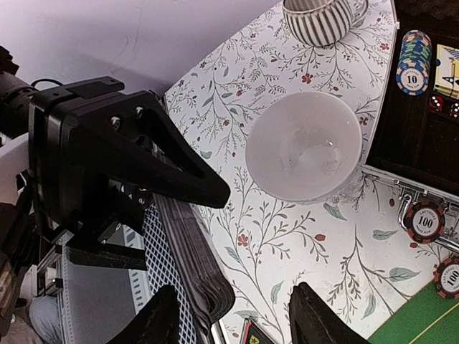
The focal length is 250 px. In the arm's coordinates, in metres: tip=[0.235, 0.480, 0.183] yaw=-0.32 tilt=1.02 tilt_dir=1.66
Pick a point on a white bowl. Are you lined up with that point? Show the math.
White bowl: at (303, 148)
Where the gripper would land if lowered straight down: (234, 295)
Offset right in the image: about 0.001 m
Offset up in the image: about 0.146 m
Image right, in the arm's axes = (cos(yaw), sin(yaw)) = (cos(-0.32), sin(-0.32)) = (0.949, -0.315)
Image up, in the arm's axes = (-sin(yaw), cos(yaw)) = (0.315, 0.949)
Move = offset right * image right + offset up * image up = 0.001 * (0.949, -0.315) + 0.146 * (0.315, 0.949) = (0.047, 0.138) m
Goal = tip + move = (0.235, 0.480) + (0.047, 0.138) = (0.282, 0.618) m
Length of the move = sqrt(0.047^2 + 0.138^2) = 0.146 m
Lined up (within 0.02 m)? 0.146 >= 0.02, so no
